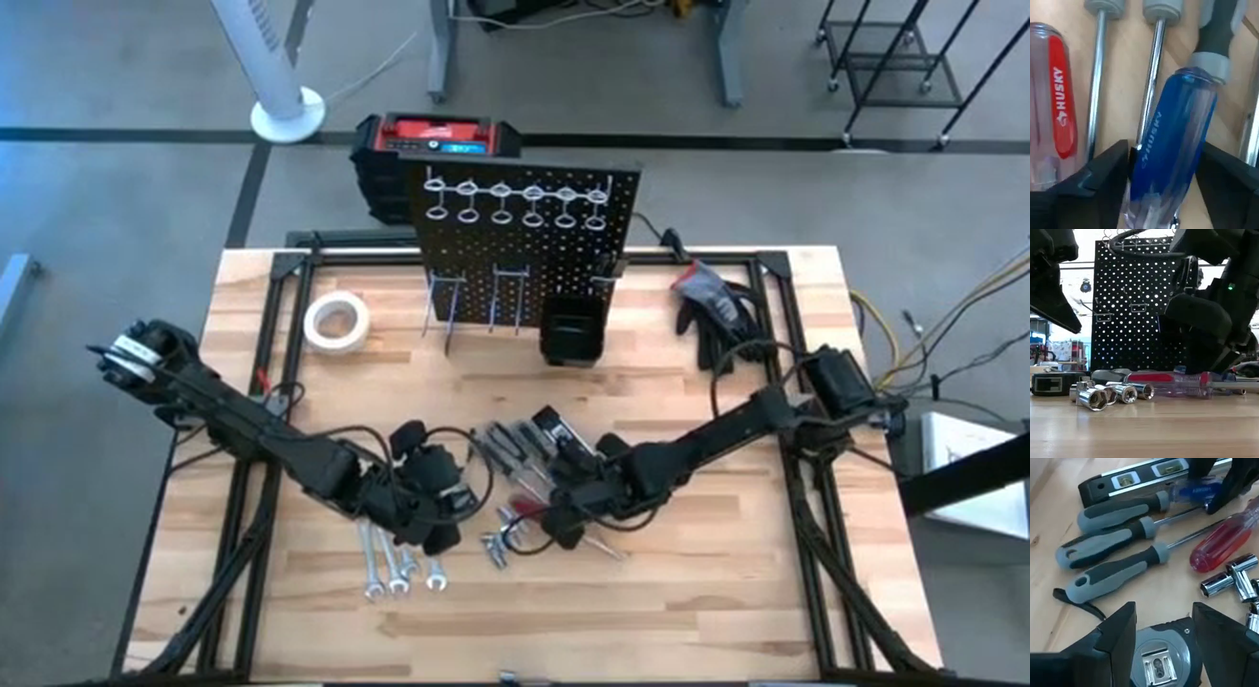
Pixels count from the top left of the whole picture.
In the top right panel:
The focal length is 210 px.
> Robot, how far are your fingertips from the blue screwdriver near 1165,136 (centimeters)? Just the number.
3.5
